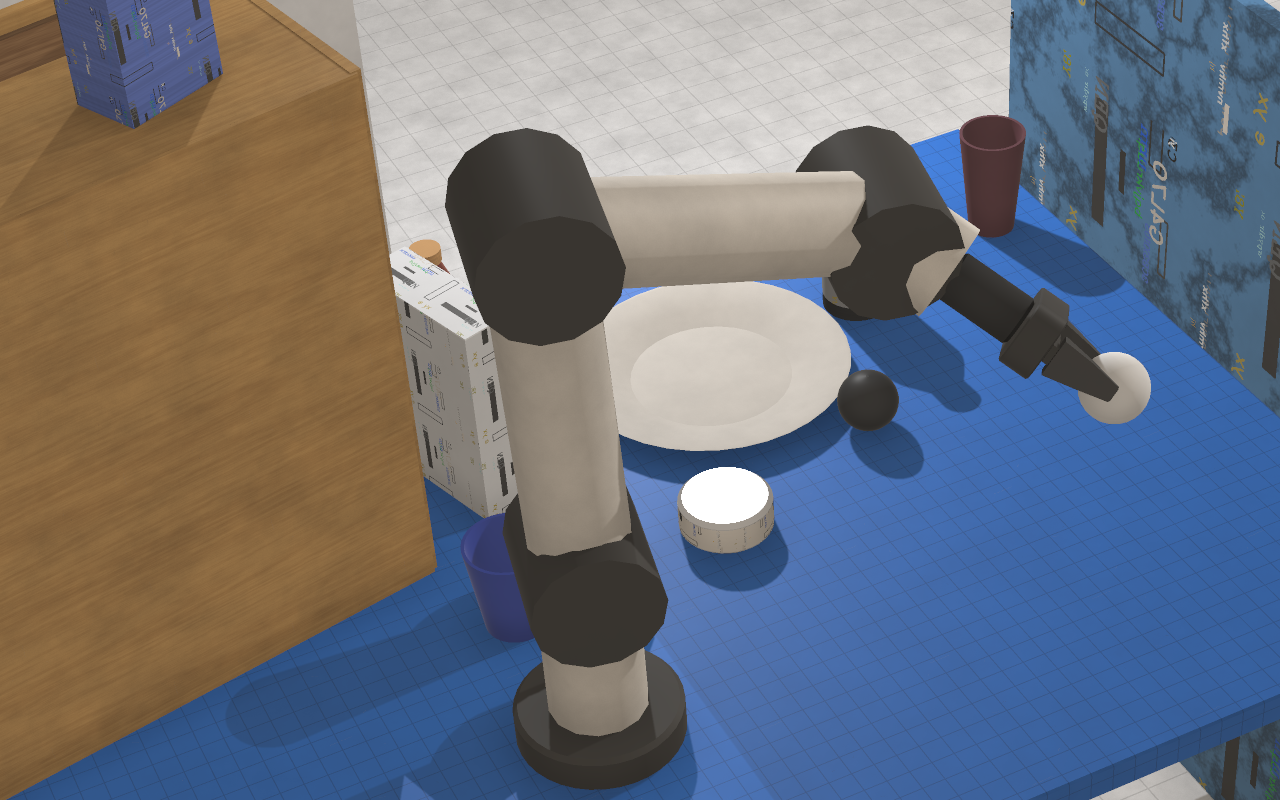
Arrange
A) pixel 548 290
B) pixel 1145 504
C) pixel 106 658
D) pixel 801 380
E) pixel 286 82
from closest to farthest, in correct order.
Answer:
pixel 548 290, pixel 286 82, pixel 106 658, pixel 1145 504, pixel 801 380

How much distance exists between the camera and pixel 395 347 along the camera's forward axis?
2.214 meters

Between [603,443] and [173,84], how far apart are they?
426 millimetres

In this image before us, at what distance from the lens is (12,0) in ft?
10.726

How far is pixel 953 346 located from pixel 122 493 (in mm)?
856

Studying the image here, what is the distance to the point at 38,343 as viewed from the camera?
6.533ft

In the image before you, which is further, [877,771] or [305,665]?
[305,665]

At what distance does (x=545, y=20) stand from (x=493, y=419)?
7.101ft

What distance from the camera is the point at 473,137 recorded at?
163.83 inches

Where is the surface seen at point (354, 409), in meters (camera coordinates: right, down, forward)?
(-0.236, 0.008, 2.219)

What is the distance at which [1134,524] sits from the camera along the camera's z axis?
2.357 m

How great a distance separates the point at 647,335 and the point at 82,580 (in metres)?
0.691

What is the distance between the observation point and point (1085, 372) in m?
2.066

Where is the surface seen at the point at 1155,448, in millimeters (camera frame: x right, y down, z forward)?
(468, 44, 2436)

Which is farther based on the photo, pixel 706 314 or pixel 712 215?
pixel 706 314

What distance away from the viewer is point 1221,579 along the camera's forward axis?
2295 millimetres

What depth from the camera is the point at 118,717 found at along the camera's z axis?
2.221 metres
